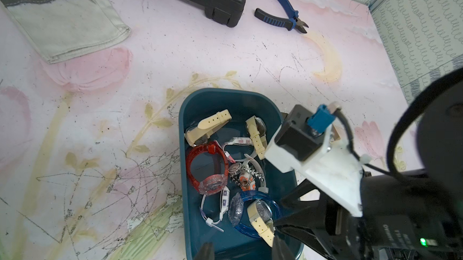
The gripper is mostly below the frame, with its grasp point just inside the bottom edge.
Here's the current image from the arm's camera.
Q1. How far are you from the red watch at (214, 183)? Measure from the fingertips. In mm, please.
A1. Around 155 mm

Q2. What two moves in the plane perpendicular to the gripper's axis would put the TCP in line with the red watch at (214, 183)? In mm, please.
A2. 40 mm left / 61 mm down

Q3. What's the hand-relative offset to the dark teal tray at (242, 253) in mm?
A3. 1 mm left / 169 mm down / 116 mm forward

